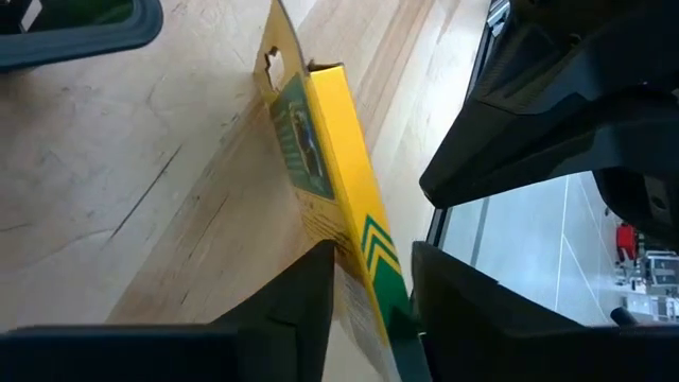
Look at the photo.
If I drew a straight line from the spot at pixel <536, 38> to the spot at pixel <580, 364>, how long would it be (metres)? 0.107
I want to know how far the spot at pixel <580, 364> is from the camera. I need it in metres. 0.041
Camera-wise, the spot at pixel <79, 132> or the spot at pixel <410, 141>, which is closer? spot at pixel <79, 132>
How far away from the viewer does the spot at pixel <425, 203> sit (metres)? 0.226
